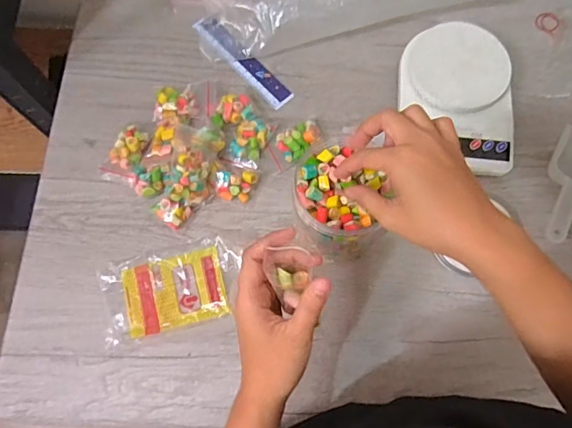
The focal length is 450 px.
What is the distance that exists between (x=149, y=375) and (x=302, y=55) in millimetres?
399

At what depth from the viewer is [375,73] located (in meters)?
0.540

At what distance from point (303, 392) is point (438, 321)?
6.01 inches

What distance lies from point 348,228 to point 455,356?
0.640 feet

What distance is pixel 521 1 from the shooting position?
1.909 ft

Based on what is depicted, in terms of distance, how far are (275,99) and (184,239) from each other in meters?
0.195

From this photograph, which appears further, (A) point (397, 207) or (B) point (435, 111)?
(B) point (435, 111)

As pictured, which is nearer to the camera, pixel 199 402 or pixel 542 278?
pixel 542 278

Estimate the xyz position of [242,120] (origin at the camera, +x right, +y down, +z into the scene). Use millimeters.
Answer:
(-49, -107, 517)

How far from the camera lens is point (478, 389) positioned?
0.442m

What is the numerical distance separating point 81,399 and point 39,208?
207mm

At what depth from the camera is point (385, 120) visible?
0.327m

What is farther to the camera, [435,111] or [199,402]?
[435,111]

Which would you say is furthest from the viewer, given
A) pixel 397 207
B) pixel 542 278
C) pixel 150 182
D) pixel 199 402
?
pixel 150 182

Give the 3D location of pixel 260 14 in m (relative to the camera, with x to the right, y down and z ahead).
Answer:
(-0.029, -0.230, 0.522)

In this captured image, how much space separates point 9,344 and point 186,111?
0.300 metres

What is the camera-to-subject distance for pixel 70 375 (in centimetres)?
44.7

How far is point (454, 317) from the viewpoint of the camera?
452mm

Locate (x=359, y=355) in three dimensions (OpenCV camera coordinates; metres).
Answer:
(0.074, 0.142, 0.454)

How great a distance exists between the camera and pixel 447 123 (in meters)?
0.330

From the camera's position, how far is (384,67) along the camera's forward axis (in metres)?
0.543

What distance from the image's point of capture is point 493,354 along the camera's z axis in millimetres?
440

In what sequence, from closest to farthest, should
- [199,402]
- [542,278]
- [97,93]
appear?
[542,278] → [199,402] → [97,93]
